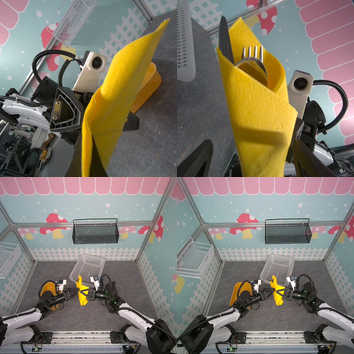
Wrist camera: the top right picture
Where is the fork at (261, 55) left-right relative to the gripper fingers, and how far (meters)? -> 0.010 m to the right
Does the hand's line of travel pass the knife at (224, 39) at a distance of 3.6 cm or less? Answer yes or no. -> No
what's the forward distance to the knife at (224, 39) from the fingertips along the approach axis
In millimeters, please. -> Approximately 24 mm
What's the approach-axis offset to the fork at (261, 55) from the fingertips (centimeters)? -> Approximately 3.8 cm
